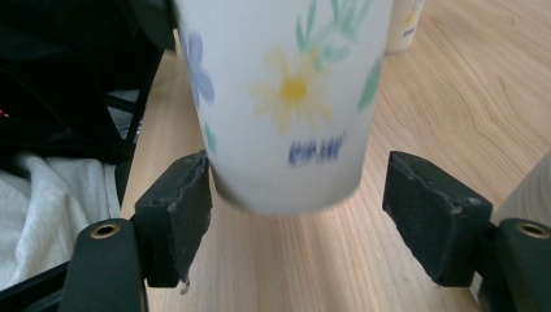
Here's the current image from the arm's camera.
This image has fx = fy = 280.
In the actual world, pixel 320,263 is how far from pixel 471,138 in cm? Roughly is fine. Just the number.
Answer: 15
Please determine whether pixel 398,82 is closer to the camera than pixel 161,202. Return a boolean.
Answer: False
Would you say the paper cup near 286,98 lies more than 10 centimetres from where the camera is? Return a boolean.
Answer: False
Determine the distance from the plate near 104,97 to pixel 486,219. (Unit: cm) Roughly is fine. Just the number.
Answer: Not in the image
